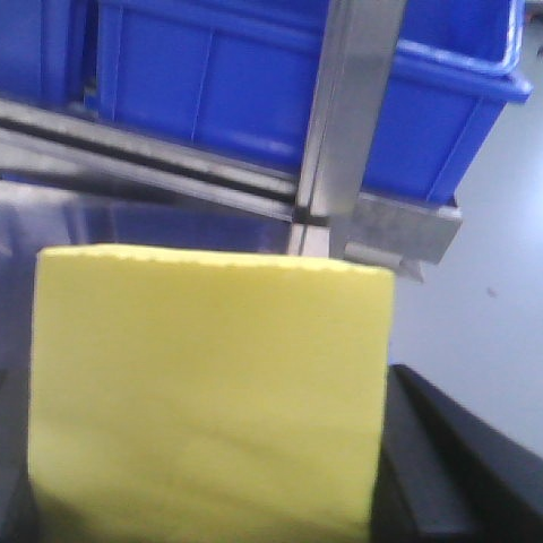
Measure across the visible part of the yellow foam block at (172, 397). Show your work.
Actual size ≈ 5.4 cm
Opposite edges: (30, 391), (384, 407)
Size in the image = √((384 − 30)² + (407 − 391)²) = 354 px
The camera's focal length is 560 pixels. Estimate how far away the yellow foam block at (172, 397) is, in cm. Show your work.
Distance = focal length × actual size / size in the image = 560 × 5.4 / 354 = 8.5 cm
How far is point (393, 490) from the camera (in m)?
0.081
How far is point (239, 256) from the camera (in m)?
0.082
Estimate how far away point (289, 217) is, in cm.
63.6
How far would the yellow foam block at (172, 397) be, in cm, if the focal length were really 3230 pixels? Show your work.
Distance = focal length × actual size / size in the image = 3230 × 5.4 / 354 = 49.3 cm
